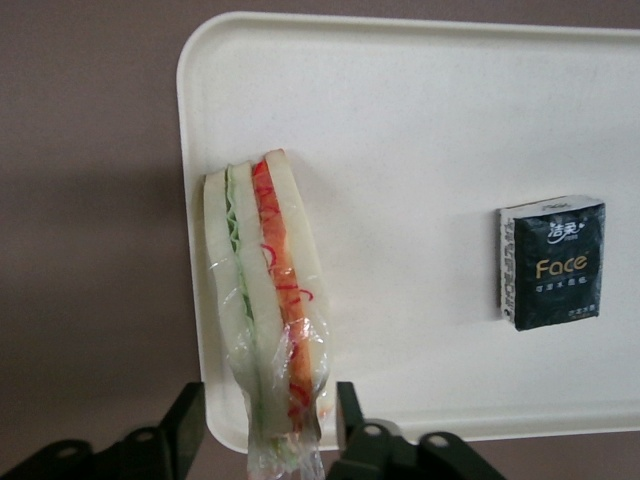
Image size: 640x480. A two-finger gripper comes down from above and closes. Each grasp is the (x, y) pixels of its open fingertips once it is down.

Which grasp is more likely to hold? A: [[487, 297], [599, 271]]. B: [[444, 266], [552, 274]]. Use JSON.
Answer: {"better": "A", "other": "finger_hits_object"}

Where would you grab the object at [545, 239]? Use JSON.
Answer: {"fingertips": [[483, 263], [604, 270]]}

